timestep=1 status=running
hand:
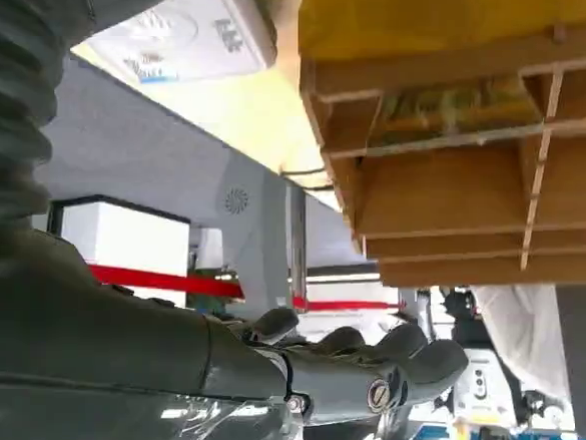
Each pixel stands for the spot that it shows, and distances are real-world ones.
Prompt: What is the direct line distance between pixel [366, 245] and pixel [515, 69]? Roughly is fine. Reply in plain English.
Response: The distance is about 6 inches.

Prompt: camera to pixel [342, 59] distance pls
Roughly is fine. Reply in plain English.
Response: 7 inches, roughly.

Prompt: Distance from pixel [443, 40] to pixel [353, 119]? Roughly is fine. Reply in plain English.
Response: Roughly 2 inches.

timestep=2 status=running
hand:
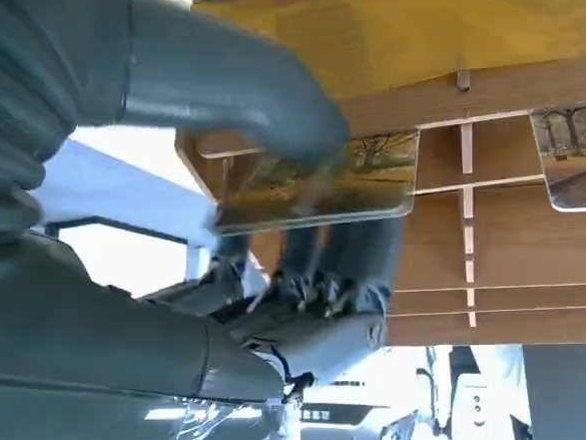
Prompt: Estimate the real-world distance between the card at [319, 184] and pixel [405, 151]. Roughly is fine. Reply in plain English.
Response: Somewhere around 1 inch.

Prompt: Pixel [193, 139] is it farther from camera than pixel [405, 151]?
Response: yes

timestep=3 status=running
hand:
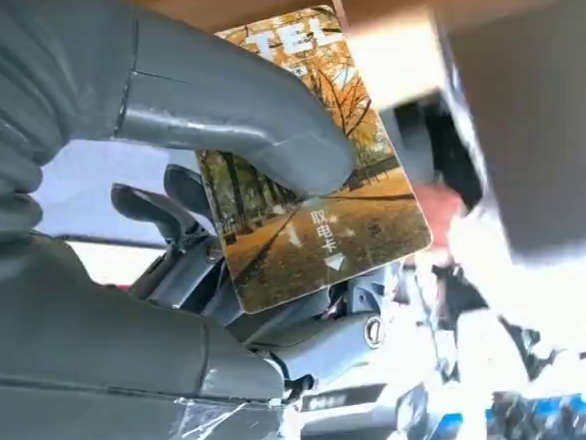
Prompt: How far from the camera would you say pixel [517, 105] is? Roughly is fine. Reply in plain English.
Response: Pixel [517, 105] sits about 8 inches away.

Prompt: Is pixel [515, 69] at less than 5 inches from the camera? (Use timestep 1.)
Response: no

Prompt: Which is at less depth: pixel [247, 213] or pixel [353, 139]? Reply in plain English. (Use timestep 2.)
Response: That would be pixel [247, 213].

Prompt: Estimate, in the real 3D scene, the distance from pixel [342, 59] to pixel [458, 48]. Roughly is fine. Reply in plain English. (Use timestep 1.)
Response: About 2 inches apart.

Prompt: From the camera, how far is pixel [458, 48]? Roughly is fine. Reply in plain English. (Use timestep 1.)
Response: Around 7 inches.

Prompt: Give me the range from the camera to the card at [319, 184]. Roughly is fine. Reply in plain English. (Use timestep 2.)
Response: About 5 inches.

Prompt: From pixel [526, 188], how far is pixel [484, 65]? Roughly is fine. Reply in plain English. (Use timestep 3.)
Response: The distance is about 3 inches.

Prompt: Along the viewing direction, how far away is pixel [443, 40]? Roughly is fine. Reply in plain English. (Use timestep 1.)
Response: It's 7 inches away.

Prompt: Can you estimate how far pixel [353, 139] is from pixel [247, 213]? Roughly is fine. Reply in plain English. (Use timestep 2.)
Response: Roughly 2 inches in a straight line.

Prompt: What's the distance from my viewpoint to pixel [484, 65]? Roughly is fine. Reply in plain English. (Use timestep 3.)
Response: That's 9 inches.

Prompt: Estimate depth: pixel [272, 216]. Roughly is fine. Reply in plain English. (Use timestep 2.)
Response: 5 inches.

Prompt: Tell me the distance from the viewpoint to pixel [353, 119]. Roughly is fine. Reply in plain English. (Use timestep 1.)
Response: 8 inches.

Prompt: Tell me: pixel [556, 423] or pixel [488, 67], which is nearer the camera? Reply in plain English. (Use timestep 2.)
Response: Going with pixel [488, 67].

